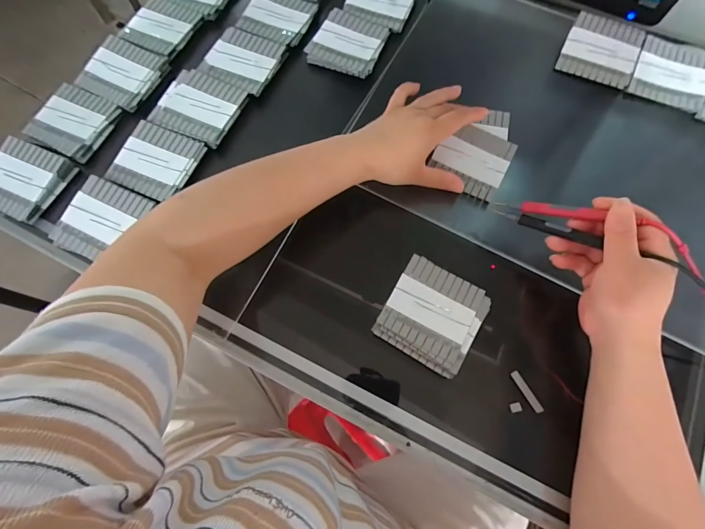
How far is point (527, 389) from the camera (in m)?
0.317
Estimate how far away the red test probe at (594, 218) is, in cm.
30.4
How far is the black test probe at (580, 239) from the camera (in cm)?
30.5
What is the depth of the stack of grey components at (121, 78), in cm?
41.3
